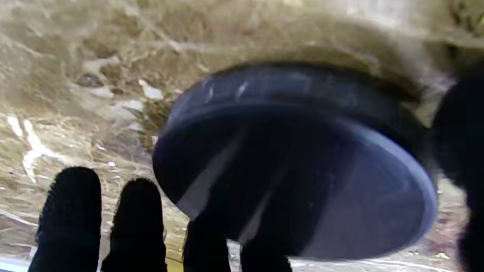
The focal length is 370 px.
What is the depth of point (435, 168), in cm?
9.8
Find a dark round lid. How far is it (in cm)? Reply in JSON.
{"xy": [292, 155], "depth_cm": 10.2}
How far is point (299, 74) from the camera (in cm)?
9.1
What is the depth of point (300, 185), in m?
0.111
